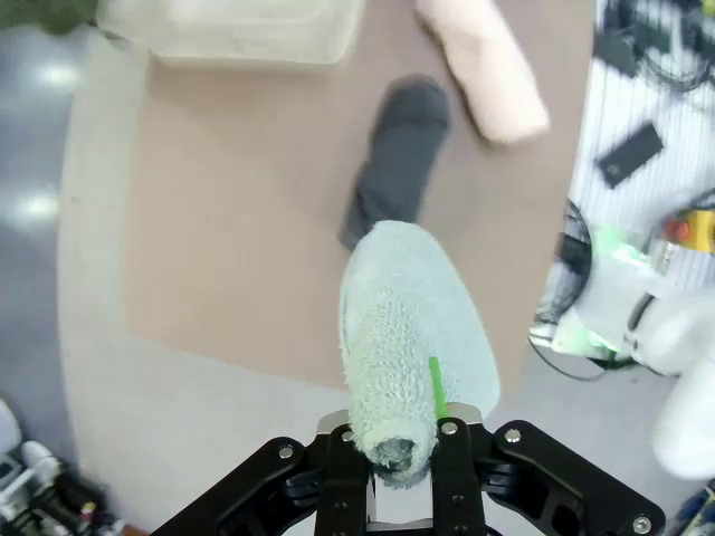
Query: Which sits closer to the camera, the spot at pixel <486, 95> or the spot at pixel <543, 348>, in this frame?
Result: Looks like the spot at pixel <486, 95>.
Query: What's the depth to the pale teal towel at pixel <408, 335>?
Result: Maybe 13.9 cm.
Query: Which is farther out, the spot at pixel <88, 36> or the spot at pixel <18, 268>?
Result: The spot at pixel <18, 268> is further away.
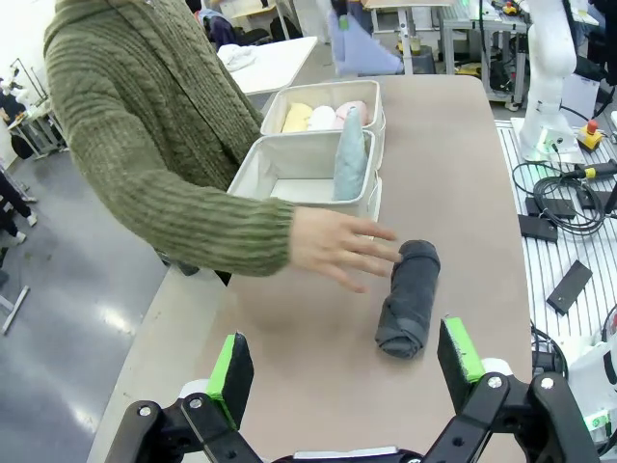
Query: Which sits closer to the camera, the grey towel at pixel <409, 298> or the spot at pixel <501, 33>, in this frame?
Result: Looks like the grey towel at pixel <409, 298>.
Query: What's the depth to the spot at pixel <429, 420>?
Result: Maybe 46.6 cm.
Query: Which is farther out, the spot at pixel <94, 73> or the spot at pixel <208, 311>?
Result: The spot at pixel <208, 311> is further away.
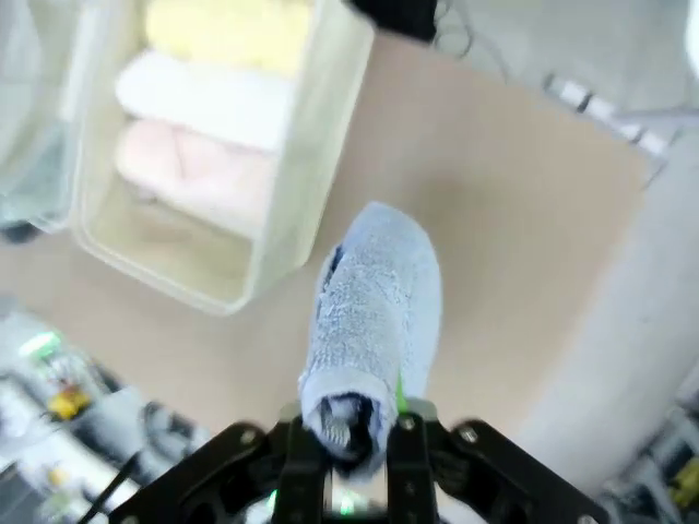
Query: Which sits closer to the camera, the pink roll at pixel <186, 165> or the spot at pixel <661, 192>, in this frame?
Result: Looks like the pink roll at pixel <186, 165>.
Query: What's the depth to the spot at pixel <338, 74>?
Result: Maybe 29.7 cm.
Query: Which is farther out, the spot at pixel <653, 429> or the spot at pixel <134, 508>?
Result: The spot at pixel <653, 429> is further away.
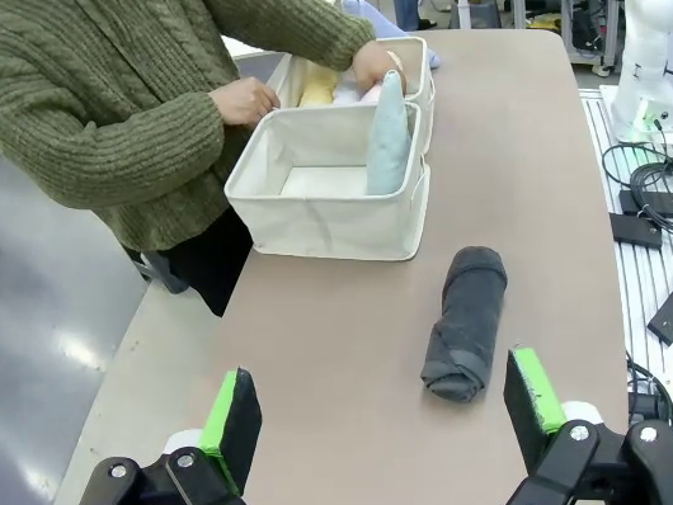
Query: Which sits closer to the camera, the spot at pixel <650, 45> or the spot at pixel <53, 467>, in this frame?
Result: Looks like the spot at pixel <650, 45>.
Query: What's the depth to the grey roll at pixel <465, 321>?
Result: Maybe 53.6 cm.
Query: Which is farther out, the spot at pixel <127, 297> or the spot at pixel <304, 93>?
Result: The spot at pixel <127, 297> is further away.
